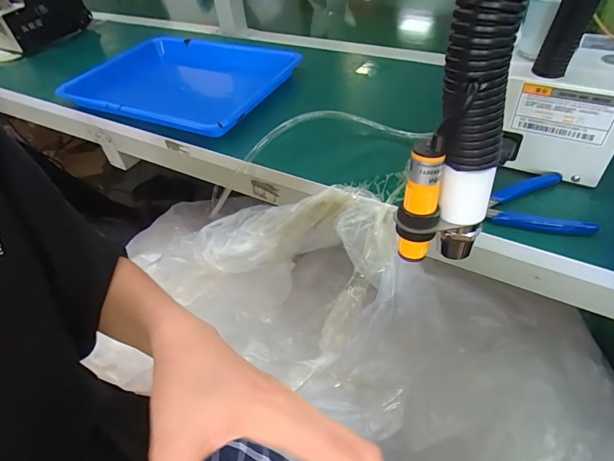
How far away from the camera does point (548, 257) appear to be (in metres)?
0.36

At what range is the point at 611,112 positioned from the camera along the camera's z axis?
0.36 m

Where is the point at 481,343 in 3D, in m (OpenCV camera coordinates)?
(0.209, 0.136, 0.476)

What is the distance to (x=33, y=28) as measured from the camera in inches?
32.76

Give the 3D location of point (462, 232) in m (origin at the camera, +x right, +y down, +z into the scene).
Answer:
(0.087, 0.001, 0.222)

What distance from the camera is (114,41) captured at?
3.148 ft

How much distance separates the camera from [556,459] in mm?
569

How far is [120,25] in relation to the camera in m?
0.95

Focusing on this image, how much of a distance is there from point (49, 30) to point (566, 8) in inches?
37.89

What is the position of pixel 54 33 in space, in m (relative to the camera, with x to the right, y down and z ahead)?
(-0.544, -0.425, 0.861)

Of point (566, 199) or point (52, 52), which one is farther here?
point (52, 52)

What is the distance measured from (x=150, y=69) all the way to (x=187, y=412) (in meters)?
0.73

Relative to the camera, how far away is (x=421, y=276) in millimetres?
437

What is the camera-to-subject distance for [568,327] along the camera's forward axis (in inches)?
25.19

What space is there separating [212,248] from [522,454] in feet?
1.73

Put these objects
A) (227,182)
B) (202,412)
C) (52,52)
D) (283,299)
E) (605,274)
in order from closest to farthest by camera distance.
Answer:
(202,412), (605,274), (227,182), (283,299), (52,52)

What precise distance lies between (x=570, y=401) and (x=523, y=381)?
3.44 inches

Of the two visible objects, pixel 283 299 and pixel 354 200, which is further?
pixel 283 299

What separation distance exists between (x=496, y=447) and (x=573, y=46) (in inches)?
20.45

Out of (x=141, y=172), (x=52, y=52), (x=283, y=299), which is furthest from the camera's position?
(x=141, y=172)

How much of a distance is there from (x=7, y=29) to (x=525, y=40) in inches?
37.59

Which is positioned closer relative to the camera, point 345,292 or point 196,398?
point 196,398

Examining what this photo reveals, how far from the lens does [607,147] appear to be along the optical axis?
0.38 metres
